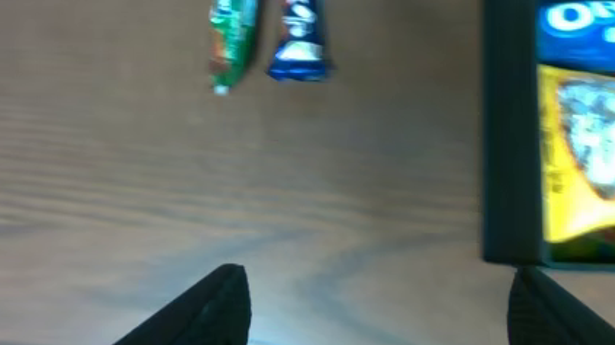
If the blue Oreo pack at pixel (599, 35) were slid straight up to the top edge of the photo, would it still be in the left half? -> no
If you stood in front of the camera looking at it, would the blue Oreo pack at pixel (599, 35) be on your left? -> yes
